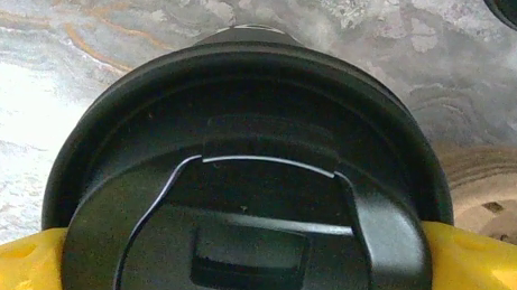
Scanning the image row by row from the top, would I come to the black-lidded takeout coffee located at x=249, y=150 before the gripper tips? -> yes
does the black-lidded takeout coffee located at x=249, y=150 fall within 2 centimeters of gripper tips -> no
